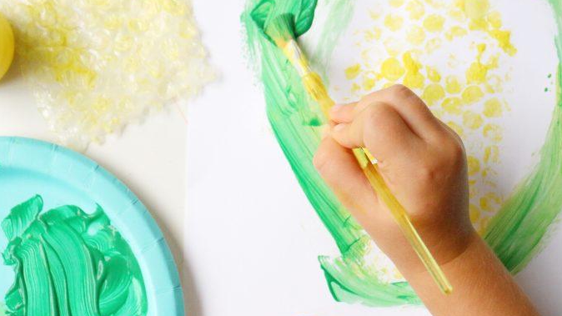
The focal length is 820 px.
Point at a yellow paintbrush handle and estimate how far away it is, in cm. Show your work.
Location: (368, 168)
Edges: (288, 42), (449, 293)
Size in pixels = √((449 − 288)² + (293 − 42)²) = 298 px
Real size ≈ 13.7 cm
Distance from the camera = focal length × real size ÷ size in pixels = 820 × 13.7 ÷ 298 = 37.7 cm
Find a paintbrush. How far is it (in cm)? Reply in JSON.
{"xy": [283, 33], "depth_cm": 42.5}
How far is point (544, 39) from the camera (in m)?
0.440
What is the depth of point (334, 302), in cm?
43.0
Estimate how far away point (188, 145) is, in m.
0.429
